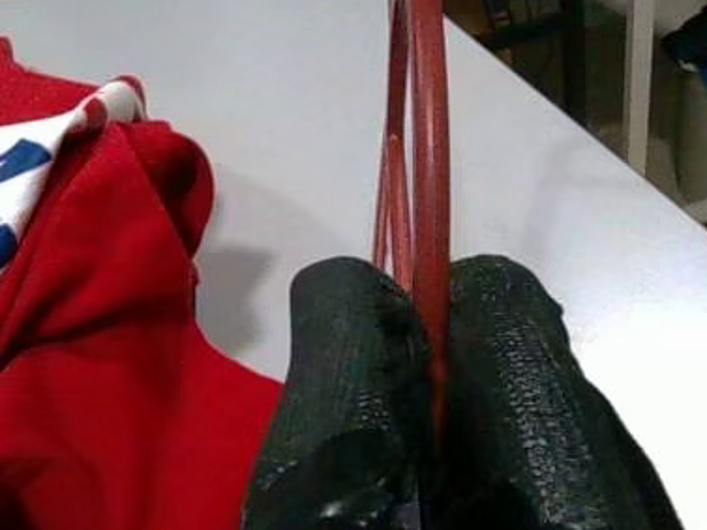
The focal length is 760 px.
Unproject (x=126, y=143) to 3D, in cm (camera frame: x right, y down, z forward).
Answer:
(-6.4, -3.4, 21.0)

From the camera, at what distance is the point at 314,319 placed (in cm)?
7.7

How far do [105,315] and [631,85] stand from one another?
0.985m

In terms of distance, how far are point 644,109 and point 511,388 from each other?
1091 millimetres

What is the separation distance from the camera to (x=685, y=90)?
125.1 centimetres

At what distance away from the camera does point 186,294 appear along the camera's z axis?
212 millimetres

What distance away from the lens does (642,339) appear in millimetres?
228

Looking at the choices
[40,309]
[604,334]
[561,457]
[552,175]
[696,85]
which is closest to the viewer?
[561,457]

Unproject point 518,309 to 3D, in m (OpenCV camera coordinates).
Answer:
(0.016, 0.004, 0.076)

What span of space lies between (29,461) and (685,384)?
0.169 meters

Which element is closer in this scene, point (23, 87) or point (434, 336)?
point (434, 336)

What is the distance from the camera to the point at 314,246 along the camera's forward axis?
0.959 feet

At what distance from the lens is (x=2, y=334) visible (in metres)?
0.180

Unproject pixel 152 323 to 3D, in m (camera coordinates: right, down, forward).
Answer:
(-0.055, 0.016, 0.209)

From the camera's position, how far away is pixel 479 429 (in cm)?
6.6

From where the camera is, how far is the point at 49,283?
0.615ft

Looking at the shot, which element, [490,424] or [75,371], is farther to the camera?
[75,371]

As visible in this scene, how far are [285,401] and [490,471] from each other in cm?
1.9

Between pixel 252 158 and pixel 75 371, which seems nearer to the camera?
pixel 75 371

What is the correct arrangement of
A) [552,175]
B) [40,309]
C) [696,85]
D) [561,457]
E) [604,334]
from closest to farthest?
[561,457] → [40,309] → [604,334] → [552,175] → [696,85]

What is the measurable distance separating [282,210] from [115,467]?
0.157 m

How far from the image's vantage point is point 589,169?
30.3cm

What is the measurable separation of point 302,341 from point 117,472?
0.396 ft
